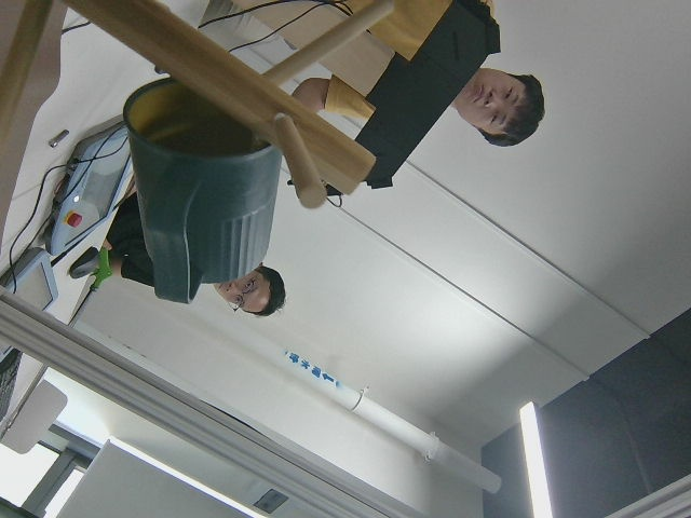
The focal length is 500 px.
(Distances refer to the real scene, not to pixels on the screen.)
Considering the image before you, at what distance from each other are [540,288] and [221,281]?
2.747 metres

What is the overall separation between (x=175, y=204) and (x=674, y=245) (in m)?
2.891

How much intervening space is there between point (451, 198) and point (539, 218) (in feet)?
1.500

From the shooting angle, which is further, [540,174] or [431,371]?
[431,371]

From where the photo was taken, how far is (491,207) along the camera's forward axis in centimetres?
257.0

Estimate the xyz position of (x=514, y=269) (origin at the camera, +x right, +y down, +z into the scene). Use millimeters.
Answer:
(920, 40, 2745)

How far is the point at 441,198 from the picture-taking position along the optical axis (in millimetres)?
2582

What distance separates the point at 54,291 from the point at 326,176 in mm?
1203

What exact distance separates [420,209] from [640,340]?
59.73 inches

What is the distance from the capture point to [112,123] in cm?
102.4

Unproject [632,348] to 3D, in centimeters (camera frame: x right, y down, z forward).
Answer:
(168.2, 50.7, 294.8)

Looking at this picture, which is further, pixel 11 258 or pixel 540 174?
pixel 540 174

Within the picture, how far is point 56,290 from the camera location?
121.9cm

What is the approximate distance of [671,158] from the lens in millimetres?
2303

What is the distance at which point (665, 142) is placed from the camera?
7.448 feet

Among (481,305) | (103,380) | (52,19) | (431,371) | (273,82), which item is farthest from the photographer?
(431,371)

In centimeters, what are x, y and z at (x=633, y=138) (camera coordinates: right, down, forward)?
(130.7, -56.2, 228.1)

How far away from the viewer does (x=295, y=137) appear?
20.7 cm

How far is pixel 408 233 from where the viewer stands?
272.0 cm

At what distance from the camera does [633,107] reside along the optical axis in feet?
7.239

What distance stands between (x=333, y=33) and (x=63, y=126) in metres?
0.758

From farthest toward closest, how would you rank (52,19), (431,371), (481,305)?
(431,371), (481,305), (52,19)

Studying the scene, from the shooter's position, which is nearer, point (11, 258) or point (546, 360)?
point (11, 258)
